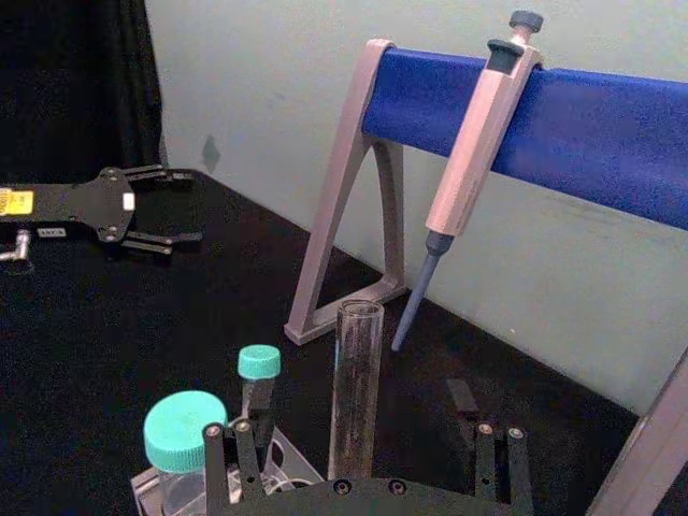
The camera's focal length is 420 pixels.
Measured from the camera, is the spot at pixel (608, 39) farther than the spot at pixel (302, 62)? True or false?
False.
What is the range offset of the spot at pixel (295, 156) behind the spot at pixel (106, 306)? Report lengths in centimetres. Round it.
Depth difference is 18 centimetres.
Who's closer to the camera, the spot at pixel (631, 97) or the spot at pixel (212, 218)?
The spot at pixel (631, 97) is nearer the lens.
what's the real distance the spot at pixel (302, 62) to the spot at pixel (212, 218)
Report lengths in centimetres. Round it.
approx 27 centimetres
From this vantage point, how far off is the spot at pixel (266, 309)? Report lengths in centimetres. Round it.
That's 47 centimetres.
